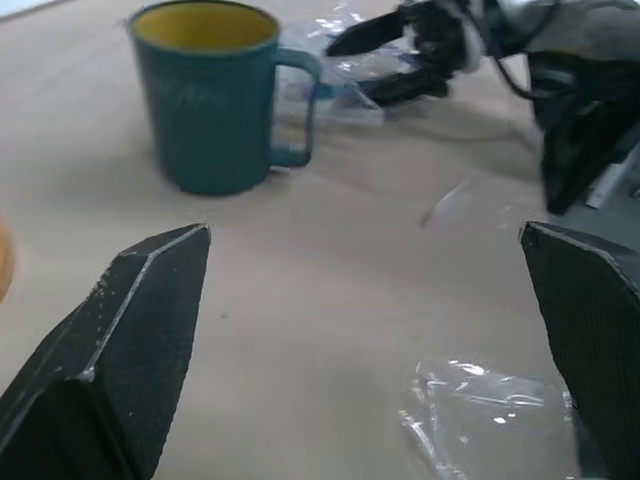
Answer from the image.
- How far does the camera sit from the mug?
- 23.7 cm
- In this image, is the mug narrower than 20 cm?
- Yes
